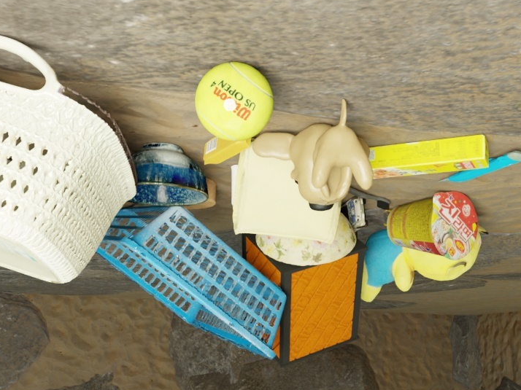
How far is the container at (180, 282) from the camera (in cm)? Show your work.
Opposite edges: (109, 228), (276, 355)
Physical size ≈ 31.2 cm
Apparent size = √((276 − 109)² + (355 − 228)²) = 210 px
Focal length ≈ 670 px
Distance = focal length × physical size ÷ apparent size = 670 × 31.2 ÷ 210 = 99.5 cm
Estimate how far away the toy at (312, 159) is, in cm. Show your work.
Opposite edges: (252, 149), (346, 110)
Physical size ≈ 10.4 cm
Apparent size = √((346 − 252)² + (149 − 110)²) = 102 px
Distance = focal length × physical size ÷ apparent size = 670 × 10.4 ÷ 102 = 68.3 cm
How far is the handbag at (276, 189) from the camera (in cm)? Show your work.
Opposite edges: (231, 204), (339, 204)
Physical size ≈ 12.5 cm
Apparent size = 339 − 231 = 108 px
Distance = focal length × physical size ÷ apparent size = 670 × 12.5 ÷ 108 = 77.5 cm
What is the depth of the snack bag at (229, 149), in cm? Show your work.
Opposite edges: (204, 145), (250, 145)
Physical size ≈ 5.0 cm
Apparent size = 250 − 204 = 46 px
Distance = focal length × physical size ÷ apparent size = 670 × 5.0 ÷ 46 = 72.8 cm
